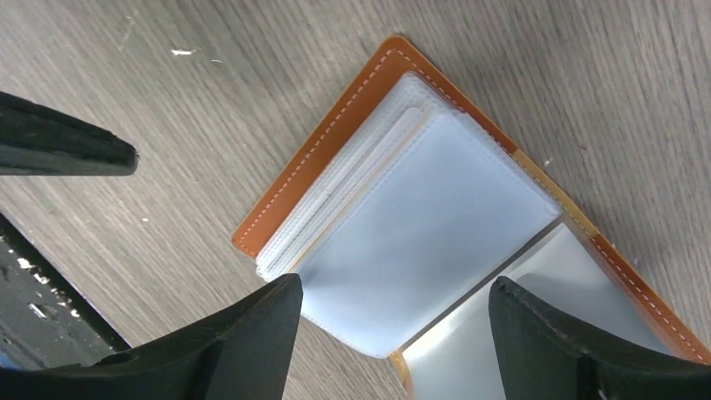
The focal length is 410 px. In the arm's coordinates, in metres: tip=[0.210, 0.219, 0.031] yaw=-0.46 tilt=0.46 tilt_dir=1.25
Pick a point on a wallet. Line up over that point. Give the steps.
Wallet: pixel (409, 210)
Spot straight below the gripper: (391, 284)
Offset right in the picture ~ 0.005 m
Offset up in the picture ~ 0.029 m
Picture right, in the arm's axes = (cos(yaw), sin(yaw)) = (cos(-0.46), sin(-0.46)) = (0.896, -0.444)
Picture up, in the arm's axes = (-sin(yaw), cos(yaw)) = (0.444, 0.896)
Move = offset right * picture right + offset up * picture up = 0.005 * (0.896, -0.444) + 0.029 * (0.444, 0.896) = (0.017, 0.024) m
New position = tip + move = (0.210, 0.219) + (0.017, 0.024) = (0.227, 0.243) m
Distance to move = sqrt(0.017**2 + 0.024**2) = 0.029 m
Lined up already (within 0.02 m)? 0.029 >= 0.02, so no
